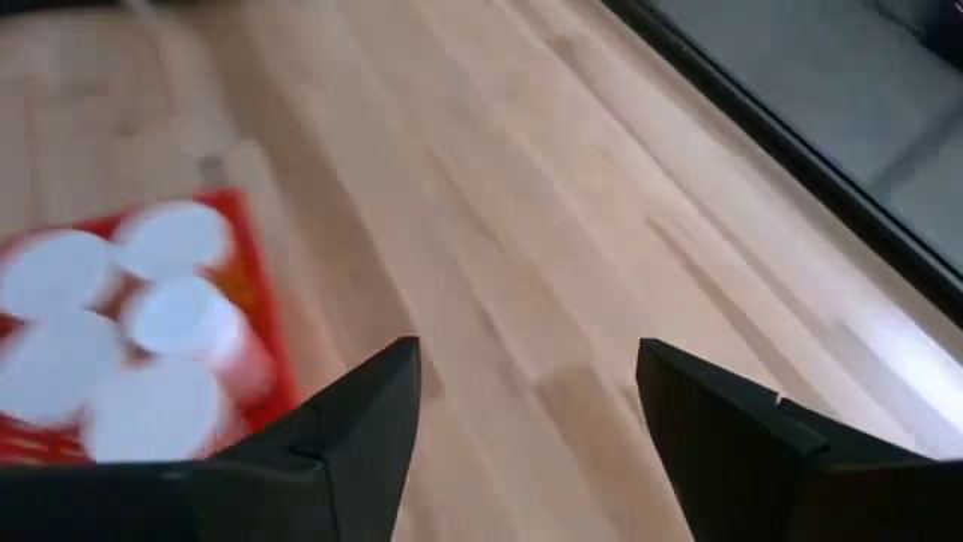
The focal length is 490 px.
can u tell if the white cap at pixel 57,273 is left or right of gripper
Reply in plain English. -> The white cap at pixel 57,273 is positioned to the gripper's left.
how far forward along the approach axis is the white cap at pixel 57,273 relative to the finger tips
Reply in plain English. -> Ignoring sideways offset, the white cap at pixel 57,273 is ahead of the fingertips along the gripper's axis by 9.9 cm.
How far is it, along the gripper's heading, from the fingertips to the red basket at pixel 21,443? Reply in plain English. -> To be level with the red basket at pixel 21,443, the gripper must still advance 5.8 cm.
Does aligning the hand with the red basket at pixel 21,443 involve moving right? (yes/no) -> no
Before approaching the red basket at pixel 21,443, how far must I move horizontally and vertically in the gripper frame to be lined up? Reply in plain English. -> To center the red basket at pixel 21,443 on the tool axis, the gripper moves 19.5 cm to the left and 7.4 cm down.
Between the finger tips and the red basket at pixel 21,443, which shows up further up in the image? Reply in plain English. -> In the image, the finger tips appear further up.
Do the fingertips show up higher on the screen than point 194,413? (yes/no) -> Yes.
